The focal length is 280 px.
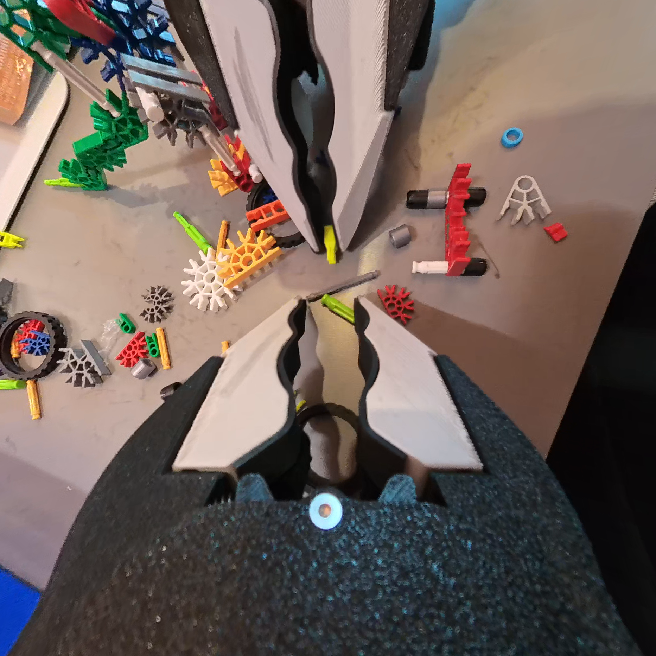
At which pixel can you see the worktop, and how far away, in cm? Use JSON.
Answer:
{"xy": [541, 83], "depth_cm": 15.2}

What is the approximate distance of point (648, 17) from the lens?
0.15 m

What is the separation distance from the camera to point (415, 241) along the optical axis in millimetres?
153

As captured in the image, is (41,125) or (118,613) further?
(41,125)

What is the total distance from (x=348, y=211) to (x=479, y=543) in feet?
0.42

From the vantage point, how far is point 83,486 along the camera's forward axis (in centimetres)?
16.9

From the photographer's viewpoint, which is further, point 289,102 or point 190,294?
point 190,294

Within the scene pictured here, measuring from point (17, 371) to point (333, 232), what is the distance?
21.9 cm

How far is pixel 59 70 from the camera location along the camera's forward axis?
11.8 centimetres

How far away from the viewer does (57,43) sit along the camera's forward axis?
11.4 centimetres

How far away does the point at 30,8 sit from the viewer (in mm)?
100

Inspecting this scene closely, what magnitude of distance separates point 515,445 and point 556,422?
3.46 inches

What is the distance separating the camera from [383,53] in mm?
94

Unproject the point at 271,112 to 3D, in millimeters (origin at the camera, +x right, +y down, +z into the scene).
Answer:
(-23, -86, 114)

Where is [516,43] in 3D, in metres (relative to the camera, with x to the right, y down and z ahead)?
(0.105, -0.160, 0.158)

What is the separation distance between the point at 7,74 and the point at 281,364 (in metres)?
0.32

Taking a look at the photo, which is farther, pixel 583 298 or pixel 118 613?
pixel 583 298

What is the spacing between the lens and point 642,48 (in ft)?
0.47
